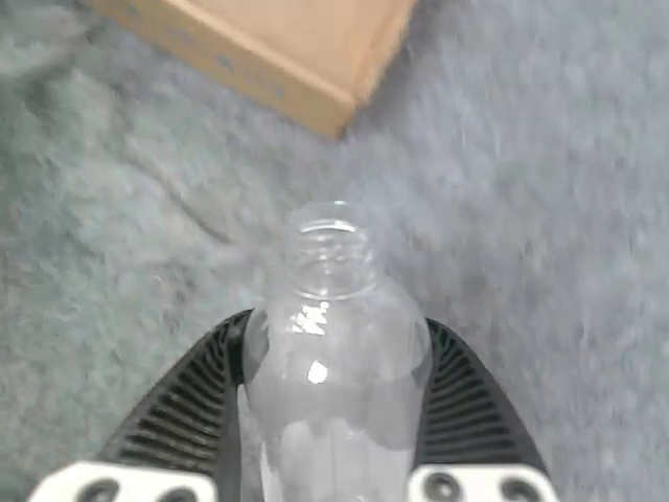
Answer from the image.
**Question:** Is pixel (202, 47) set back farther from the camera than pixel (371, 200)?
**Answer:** No

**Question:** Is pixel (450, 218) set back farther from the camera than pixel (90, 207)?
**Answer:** Yes

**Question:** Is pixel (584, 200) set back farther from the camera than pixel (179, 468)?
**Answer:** Yes

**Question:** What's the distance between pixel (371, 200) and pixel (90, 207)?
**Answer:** 14.0cm

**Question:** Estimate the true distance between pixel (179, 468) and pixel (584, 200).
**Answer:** 27.3cm

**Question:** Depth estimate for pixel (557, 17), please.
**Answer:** 29.4cm

